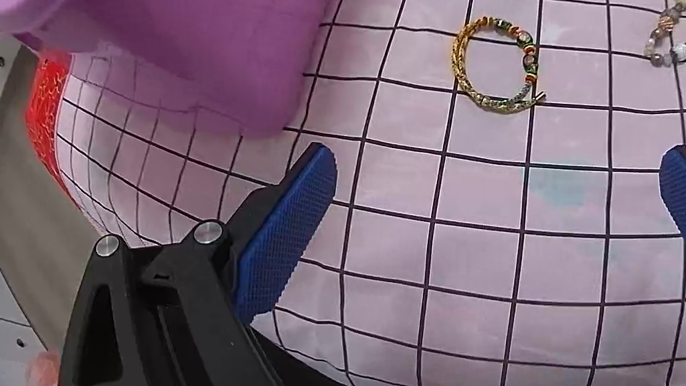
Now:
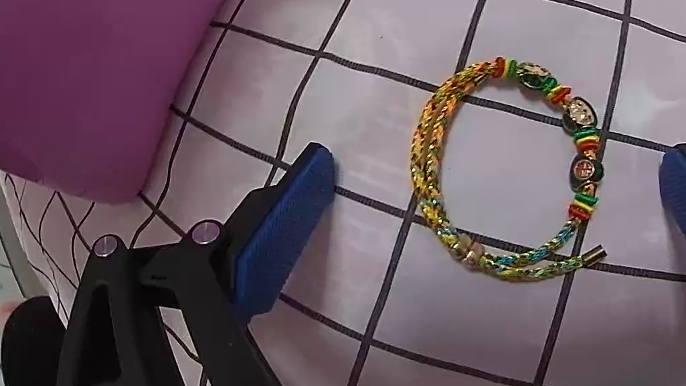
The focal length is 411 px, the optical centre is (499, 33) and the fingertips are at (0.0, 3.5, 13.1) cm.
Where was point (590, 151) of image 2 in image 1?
[531, 52]
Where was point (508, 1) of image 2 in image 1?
out of view
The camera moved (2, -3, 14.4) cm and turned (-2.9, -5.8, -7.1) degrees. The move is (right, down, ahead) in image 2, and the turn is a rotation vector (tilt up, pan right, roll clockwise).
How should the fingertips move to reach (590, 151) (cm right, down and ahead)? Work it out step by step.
In image 1: (531, 52)
Lens distortion: small
Without the rotation = (531, 52) rotated by (2.9, 5.8, 7.1) degrees = (572, 38)
Shift in y = 38 - 151 = -113 px
Pixels from centre = 38 - 33 = 5 px
Depth = (focal length * move down - pixels from centre * move ahead) / shift = (411 * (-3) - 5 * 14.4) / (-113) = (-1233 - 72) / (-113) = -1305 / (-113) = 11.5 cm
Right of the camera ≈ 2.7 cm
Down from the camera ≈ 3.4 cm
Offset = (right, down, depth) - fingertips = (2.7, 3.4, 11.5) - (0.0, 3.5, 13.1) = (2.7, -0.1, -1.6) cm
Is that point where the fingertips would close? maybe
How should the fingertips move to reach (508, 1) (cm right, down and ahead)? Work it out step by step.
In image 1: out of view, so can't triangulate
Estimated depth ≈ 13.8 cm
Right of the camera = (x - centre x) * depth / focal length = (508 - 499) * 13.8 / 411 = 0.3 cm
Down from the camera = (y - centre y) * depth / focal length = (1 - 33) * 13.8 / 411 = -1.1 cm
Offset = (right, down, depth) - fingertips = (0.3, -1.1, 13.8) - (0.0, 3.5, 13.1) = (0.3, -4.6, 0.7) cm
Is that point where the fingertips would close? no
